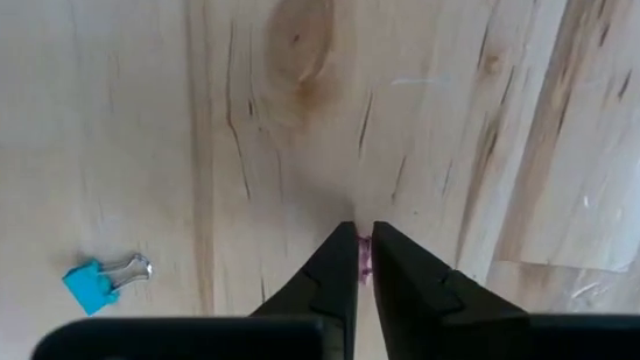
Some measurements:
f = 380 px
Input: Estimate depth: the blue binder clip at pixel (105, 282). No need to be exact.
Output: Roughly 13 cm from the viewpoint.
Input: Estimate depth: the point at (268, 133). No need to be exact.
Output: Roughly 11 cm from the viewpoint.
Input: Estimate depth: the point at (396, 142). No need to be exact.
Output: Roughly 11 cm from the viewpoint.
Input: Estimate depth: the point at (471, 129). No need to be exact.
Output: Roughly 10 cm from the viewpoint.
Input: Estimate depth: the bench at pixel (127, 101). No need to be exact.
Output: Roughly 11 cm from the viewpoint.
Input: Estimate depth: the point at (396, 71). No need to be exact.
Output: Roughly 10 cm from the viewpoint.
